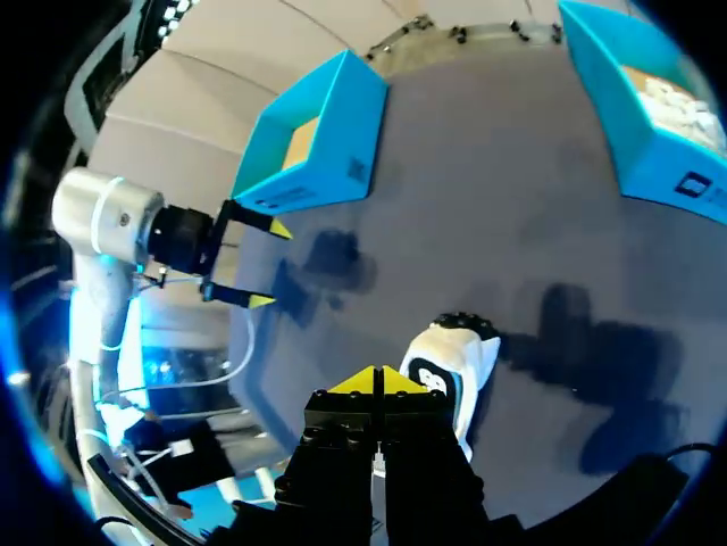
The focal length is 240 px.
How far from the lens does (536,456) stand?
199 millimetres

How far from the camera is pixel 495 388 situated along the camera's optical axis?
0.26 m

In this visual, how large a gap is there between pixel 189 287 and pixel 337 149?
1.80 metres

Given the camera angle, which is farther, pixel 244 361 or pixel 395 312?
pixel 244 361

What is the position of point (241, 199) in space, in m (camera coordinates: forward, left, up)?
(0.480, 0.331, 0.192)

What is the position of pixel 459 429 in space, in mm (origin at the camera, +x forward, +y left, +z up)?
(190, -77, -144)

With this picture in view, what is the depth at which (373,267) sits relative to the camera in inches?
15.19

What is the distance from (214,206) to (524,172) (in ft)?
5.94

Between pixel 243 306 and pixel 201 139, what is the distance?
1.61 metres

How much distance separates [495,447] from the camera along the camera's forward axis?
23.6 cm

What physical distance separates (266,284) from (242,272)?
0.20m

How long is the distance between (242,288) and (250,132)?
1438 millimetres

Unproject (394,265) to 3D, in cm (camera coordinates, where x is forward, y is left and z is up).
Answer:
(36.3, -2.2, 2.2)

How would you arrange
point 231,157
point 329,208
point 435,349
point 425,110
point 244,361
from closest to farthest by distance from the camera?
point 435,349 < point 425,110 < point 329,208 < point 244,361 < point 231,157

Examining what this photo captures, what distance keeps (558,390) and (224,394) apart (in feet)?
7.36

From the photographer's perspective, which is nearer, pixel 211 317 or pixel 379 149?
pixel 379 149

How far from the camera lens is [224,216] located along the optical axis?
0.24 meters

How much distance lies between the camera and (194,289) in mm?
1465

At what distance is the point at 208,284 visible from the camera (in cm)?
24.3

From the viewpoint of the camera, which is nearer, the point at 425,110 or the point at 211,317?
the point at 425,110

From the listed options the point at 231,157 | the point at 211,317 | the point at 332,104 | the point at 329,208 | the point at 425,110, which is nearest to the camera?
the point at 332,104

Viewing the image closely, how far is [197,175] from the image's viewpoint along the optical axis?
1161 millimetres

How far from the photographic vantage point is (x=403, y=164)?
14.61 inches
